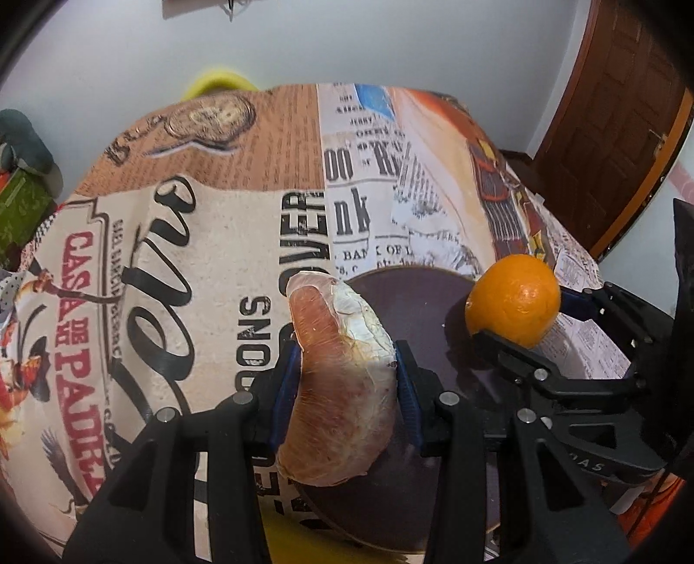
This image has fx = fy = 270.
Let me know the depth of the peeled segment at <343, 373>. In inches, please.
3.8in, roughly.
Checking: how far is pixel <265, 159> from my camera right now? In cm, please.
Approximately 26.8cm.
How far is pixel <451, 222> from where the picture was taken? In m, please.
0.243m from the camera.
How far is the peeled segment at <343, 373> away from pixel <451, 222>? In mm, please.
~201mm
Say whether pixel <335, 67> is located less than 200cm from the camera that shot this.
Yes.
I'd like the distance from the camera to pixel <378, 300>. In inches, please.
It's 6.9in away.
